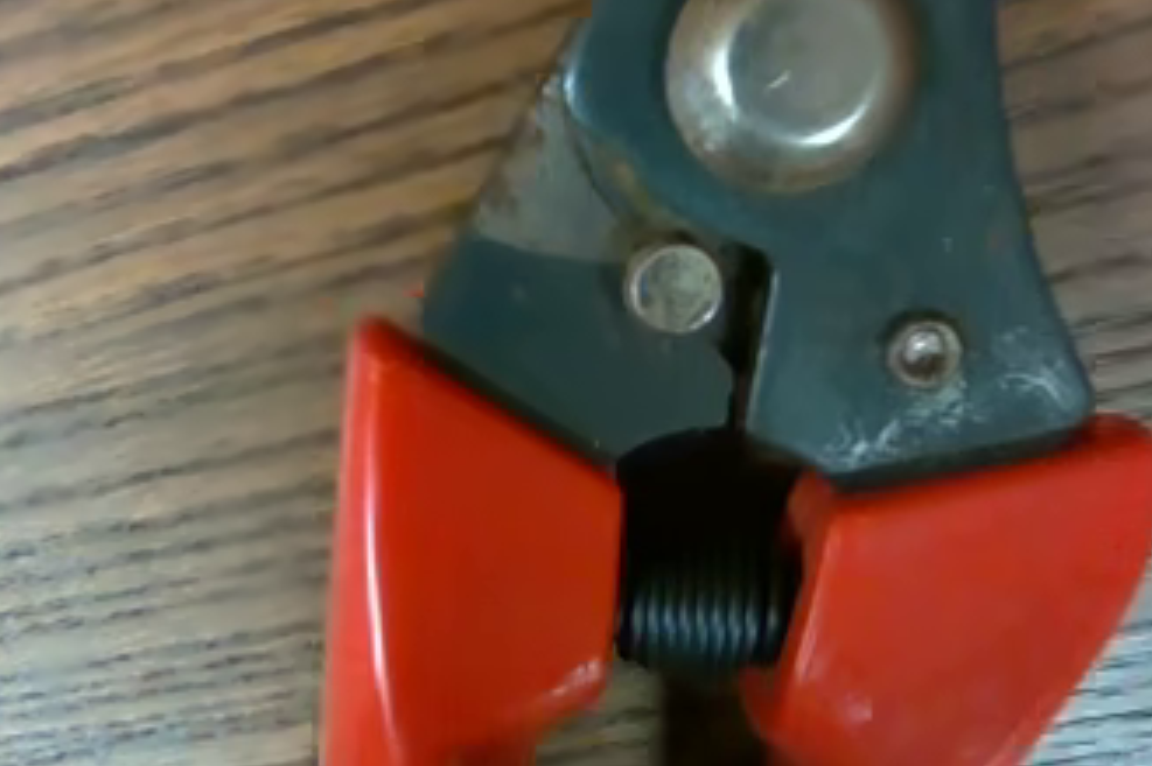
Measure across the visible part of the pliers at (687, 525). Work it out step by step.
True size ≈ 5.0 cm
Endpoints: (348, 412), (1092, 661)
Apparent size = √((1092 − 348)² + (661 − 412)²) = 785 px
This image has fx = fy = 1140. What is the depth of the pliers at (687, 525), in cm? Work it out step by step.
Depth = focal length × true size / apparent size = 1140 × 5.0 / 785 = 7.3 cm
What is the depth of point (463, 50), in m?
0.077
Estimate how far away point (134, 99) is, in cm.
8.0
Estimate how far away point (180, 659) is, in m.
0.093
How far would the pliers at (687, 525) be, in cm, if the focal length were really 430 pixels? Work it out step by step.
Depth = focal length × true size / apparent size = 430 × 5.0 / 785 = 2.7 cm
